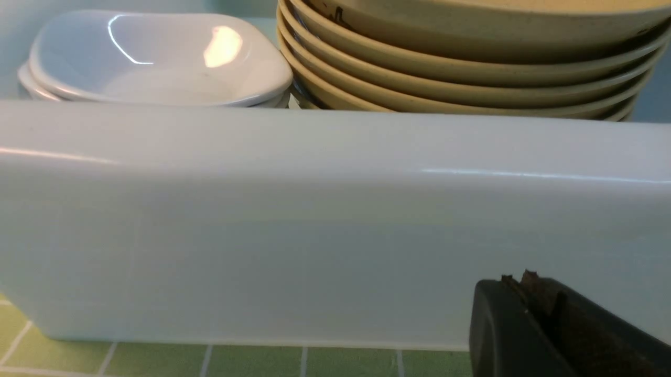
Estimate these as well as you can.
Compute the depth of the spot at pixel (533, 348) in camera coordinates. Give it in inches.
3.4
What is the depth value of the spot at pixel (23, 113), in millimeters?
154
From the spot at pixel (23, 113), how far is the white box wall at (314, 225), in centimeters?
10.1
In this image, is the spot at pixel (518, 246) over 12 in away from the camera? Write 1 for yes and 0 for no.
0
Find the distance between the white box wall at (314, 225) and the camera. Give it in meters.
0.161
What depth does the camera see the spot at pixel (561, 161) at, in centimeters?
15.1
